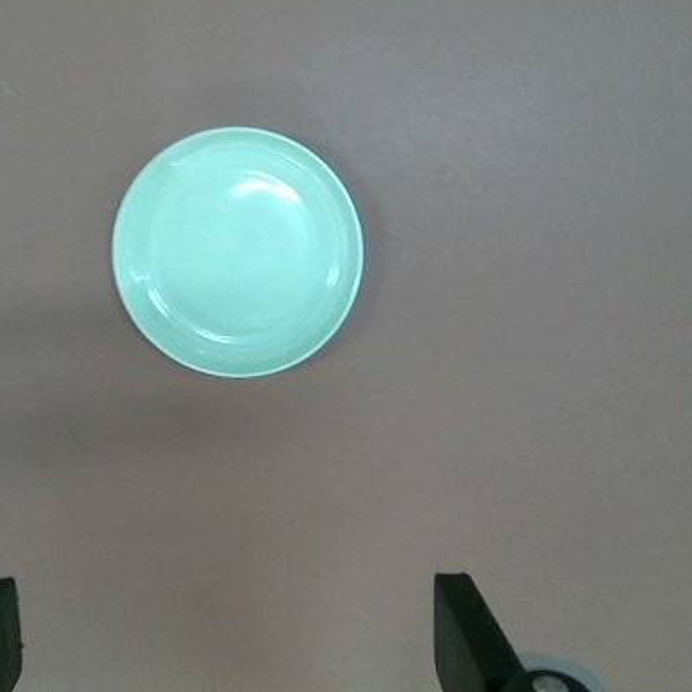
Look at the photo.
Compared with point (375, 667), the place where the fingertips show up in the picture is higher.
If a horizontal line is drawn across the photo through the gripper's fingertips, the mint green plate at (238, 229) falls above it.
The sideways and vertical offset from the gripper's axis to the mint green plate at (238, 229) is 1 centimeter left and 9 centimeters up.
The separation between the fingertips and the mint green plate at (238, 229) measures 44 centimeters.
